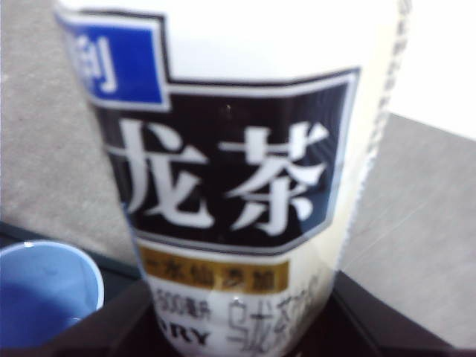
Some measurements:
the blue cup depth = 0.237 m.
